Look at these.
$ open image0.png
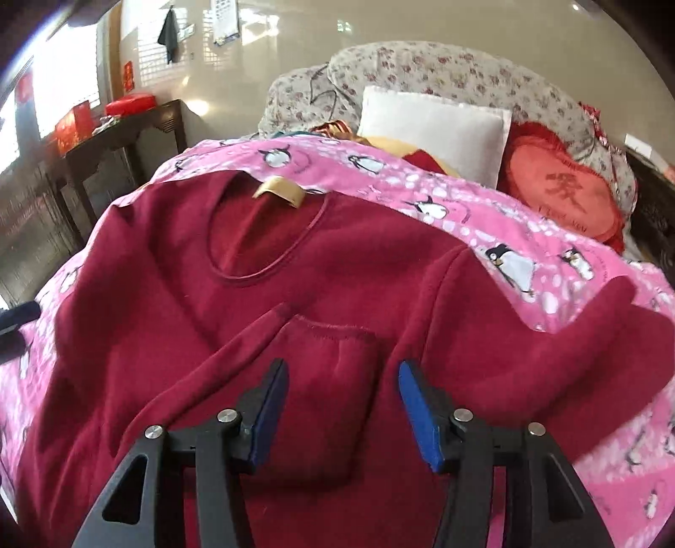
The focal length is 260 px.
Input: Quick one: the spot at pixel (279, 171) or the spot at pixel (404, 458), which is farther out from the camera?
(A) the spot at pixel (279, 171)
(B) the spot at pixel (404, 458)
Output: A
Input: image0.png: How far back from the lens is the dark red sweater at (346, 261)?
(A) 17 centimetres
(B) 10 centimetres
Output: A
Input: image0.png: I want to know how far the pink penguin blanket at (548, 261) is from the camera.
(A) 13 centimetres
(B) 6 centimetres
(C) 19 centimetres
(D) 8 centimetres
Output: C
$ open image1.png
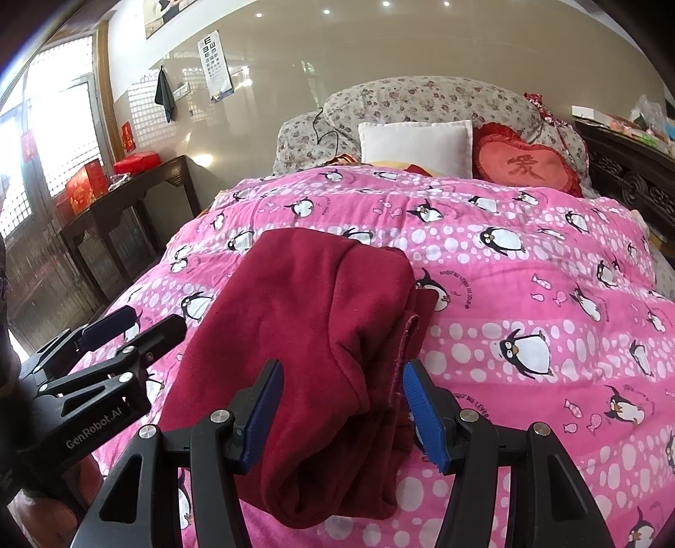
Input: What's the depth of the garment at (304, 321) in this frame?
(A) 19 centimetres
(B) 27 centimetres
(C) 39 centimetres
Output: A
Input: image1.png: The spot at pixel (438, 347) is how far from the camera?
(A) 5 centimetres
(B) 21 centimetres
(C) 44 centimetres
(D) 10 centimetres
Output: B
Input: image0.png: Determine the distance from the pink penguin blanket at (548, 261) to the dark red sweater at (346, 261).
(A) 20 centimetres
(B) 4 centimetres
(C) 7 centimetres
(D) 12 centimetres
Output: A
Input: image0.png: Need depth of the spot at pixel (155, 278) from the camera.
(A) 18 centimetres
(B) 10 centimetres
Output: A
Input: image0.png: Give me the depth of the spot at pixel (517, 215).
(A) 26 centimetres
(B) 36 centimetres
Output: A
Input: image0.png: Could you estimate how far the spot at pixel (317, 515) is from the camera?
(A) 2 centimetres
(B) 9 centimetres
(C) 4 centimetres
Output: B
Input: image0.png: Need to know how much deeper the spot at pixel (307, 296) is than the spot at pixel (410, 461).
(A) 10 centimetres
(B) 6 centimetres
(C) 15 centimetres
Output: B
